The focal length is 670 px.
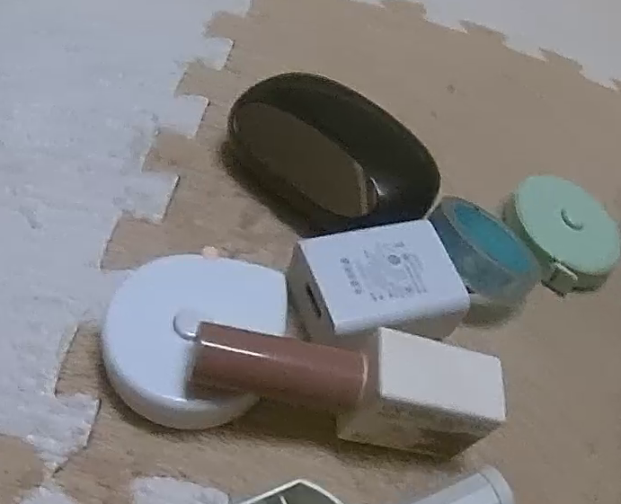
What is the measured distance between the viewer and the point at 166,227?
228mm

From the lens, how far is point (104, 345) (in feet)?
0.59

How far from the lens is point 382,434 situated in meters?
0.18

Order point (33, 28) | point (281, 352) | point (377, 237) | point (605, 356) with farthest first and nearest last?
point (33, 28)
point (605, 356)
point (377, 237)
point (281, 352)

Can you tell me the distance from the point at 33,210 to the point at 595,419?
0.21m

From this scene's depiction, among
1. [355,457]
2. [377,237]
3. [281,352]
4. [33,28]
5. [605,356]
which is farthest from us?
[33,28]

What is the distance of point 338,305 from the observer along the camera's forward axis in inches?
7.63

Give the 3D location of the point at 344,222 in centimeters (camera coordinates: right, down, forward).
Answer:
(1.1, -1.0, 22.3)

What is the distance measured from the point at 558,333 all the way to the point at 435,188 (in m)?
0.07

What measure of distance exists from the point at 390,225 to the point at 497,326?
0.178 feet

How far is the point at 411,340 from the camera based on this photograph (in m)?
0.18

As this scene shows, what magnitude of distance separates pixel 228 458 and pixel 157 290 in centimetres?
5.3

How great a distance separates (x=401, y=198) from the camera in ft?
0.73

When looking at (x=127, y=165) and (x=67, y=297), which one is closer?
(x=67, y=297)

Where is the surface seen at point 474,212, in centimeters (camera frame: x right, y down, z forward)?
(5.8, -1.6, 23.7)

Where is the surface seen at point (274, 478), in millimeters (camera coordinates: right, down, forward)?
(-10, 64, 181)

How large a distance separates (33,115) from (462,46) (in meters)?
0.22

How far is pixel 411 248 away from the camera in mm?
212

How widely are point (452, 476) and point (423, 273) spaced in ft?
0.21

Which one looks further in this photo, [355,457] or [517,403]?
[517,403]

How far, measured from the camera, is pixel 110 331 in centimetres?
18.1

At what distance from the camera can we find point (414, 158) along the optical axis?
23.3cm

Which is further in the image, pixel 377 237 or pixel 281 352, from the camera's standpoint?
pixel 377 237
